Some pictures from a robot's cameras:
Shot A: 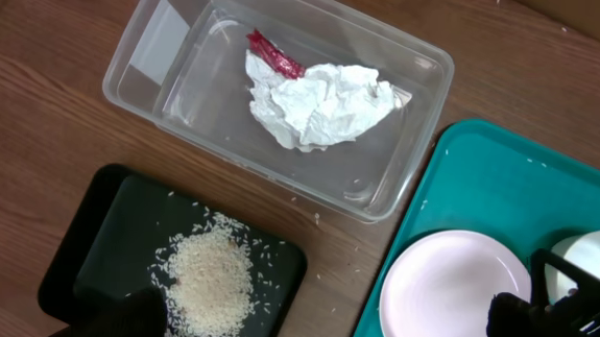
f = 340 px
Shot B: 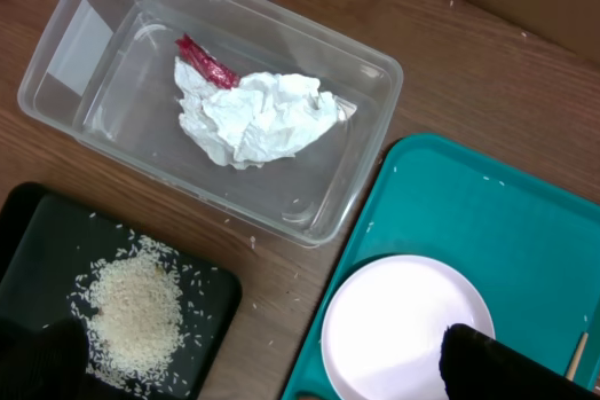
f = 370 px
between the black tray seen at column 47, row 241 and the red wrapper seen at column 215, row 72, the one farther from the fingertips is the black tray.
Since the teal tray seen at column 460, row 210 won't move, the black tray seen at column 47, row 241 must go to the right in the image to meet it.
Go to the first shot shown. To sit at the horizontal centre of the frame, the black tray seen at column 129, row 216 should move right.
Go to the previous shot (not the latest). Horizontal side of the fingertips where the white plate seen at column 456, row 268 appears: right
